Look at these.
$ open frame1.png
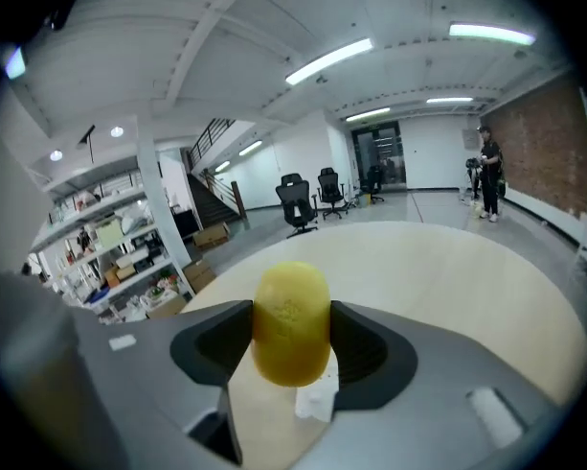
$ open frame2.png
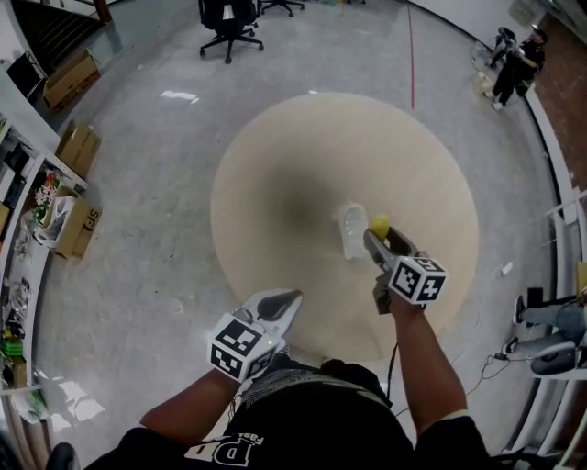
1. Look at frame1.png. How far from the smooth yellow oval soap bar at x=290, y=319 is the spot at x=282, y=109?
about 14.0 ft
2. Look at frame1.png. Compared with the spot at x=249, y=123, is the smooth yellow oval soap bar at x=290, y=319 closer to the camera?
yes
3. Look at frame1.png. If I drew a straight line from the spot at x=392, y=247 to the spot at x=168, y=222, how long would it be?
about 7.9 ft
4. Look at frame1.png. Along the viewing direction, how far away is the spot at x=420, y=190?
about 13.9 ft
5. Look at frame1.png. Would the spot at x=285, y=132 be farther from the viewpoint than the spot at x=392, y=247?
yes
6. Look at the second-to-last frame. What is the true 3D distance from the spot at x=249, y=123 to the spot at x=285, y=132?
about 4.1 ft
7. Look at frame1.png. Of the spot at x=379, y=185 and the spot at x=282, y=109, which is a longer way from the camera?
the spot at x=379, y=185
